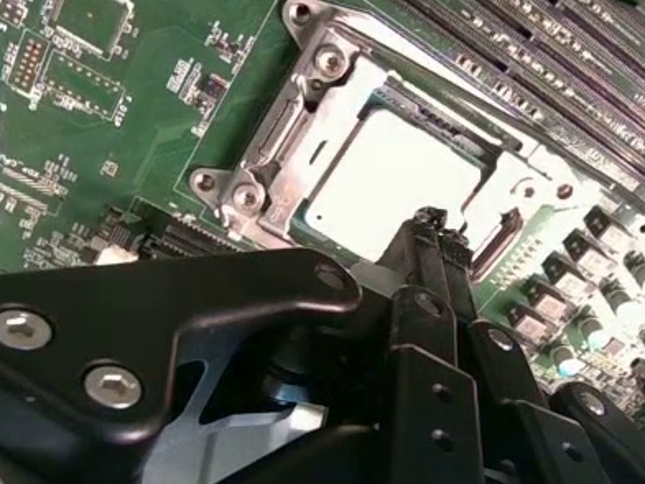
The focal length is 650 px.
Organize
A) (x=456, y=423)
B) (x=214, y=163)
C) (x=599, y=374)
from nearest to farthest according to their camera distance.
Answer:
(x=456, y=423)
(x=214, y=163)
(x=599, y=374)

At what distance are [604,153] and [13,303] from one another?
0.17 metres

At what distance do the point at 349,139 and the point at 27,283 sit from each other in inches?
4.59

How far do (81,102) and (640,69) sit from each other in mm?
155

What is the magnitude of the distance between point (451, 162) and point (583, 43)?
0.154 ft

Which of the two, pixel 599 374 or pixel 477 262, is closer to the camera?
pixel 477 262

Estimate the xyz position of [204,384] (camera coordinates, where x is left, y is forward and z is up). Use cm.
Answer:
(1.7, 9.5, -2.1)

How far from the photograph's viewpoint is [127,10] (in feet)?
0.58

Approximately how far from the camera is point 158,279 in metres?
0.09

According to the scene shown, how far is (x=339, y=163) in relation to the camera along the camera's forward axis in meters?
0.19

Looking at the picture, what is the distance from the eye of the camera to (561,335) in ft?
0.74

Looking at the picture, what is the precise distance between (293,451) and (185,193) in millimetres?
134

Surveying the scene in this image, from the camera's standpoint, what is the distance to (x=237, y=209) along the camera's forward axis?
0.20m

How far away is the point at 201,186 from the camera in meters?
0.20

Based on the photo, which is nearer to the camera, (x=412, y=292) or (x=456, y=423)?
(x=456, y=423)

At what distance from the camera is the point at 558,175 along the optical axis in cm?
19.5

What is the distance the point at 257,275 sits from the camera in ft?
0.34

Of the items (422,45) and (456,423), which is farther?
(422,45)

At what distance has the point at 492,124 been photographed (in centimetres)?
18.6

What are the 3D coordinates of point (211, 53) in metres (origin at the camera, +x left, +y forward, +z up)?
(0.029, 0.182, 0.050)

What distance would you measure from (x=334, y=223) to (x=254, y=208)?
0.02 m

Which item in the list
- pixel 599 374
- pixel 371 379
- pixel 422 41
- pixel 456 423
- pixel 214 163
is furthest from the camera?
pixel 599 374

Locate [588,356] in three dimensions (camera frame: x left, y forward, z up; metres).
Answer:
(-0.098, 0.231, -0.042)
